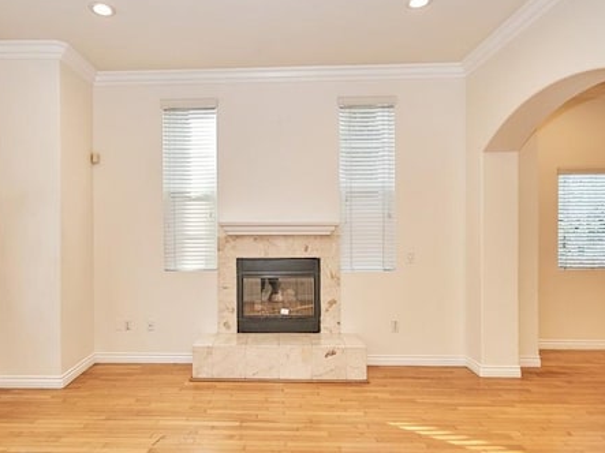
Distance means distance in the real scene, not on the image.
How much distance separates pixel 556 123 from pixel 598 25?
271cm

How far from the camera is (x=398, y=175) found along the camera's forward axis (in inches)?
170

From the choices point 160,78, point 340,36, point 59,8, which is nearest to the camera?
point 59,8

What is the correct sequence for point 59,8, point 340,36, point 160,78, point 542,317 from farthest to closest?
point 542,317, point 160,78, point 340,36, point 59,8

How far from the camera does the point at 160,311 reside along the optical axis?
4.14 m

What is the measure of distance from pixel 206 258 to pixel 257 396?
4.77 feet

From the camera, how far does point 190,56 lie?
3765 millimetres

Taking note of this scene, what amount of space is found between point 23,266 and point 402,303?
136 inches

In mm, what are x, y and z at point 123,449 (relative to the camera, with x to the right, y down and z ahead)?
(-1084, 1350, 2463)

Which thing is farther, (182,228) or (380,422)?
(182,228)

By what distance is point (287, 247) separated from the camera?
167 inches

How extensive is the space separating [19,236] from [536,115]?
425 cm

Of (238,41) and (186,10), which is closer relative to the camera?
(186,10)

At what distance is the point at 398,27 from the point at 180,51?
1.80 meters

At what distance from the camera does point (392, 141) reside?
4.33m

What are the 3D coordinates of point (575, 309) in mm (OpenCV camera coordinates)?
(2964, 910, 5020)

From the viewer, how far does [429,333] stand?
4311 millimetres

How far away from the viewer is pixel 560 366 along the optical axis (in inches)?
174

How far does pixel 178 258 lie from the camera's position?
4183mm

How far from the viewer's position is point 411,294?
4305 millimetres

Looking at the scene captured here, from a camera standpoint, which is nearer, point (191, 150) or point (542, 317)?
point (191, 150)

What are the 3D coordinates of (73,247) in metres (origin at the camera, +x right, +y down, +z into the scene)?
(-2.06, 0.19, 3.63)

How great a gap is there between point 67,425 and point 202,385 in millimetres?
1118
